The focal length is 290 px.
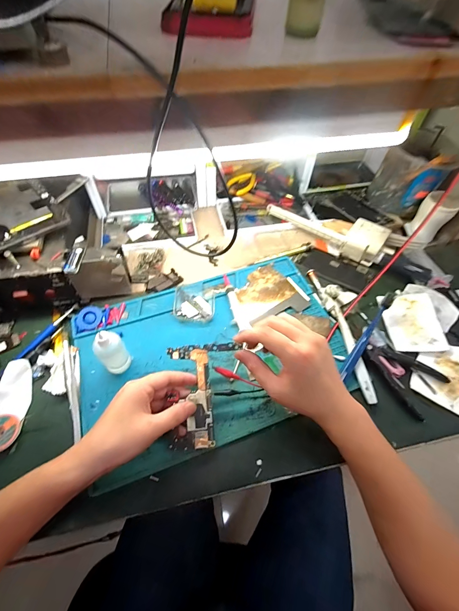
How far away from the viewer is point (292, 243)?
557mm

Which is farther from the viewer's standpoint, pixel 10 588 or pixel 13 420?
pixel 10 588

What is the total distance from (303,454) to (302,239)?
38.3cm

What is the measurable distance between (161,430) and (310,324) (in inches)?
10.42

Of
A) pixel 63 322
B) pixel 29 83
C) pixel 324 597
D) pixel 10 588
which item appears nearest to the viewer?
pixel 29 83

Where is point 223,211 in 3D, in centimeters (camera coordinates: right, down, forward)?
(-1.4, -19.9, 60.3)

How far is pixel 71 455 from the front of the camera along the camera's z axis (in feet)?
0.887

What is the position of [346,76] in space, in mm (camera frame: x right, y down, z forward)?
(111, -220, 278)

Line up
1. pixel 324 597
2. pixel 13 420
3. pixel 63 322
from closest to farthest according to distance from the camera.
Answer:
pixel 13 420
pixel 63 322
pixel 324 597

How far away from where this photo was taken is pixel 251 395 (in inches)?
15.19

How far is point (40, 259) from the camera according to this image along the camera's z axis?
0.398 metres

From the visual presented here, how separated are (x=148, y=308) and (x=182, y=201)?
0.262 metres

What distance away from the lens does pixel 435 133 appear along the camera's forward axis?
0.543m

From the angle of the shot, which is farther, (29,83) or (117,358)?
(117,358)

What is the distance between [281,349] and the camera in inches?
11.89

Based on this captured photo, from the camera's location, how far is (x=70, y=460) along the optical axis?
26.6cm

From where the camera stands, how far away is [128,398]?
30.7 cm

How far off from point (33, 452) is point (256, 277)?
39.3 cm

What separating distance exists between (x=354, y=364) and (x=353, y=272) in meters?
0.190

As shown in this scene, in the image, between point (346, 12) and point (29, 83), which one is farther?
point (346, 12)

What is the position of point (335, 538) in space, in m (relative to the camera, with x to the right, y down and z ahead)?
(0.188, 0.418, 0.528)

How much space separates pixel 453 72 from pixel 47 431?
0.607m

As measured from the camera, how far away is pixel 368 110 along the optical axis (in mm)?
320
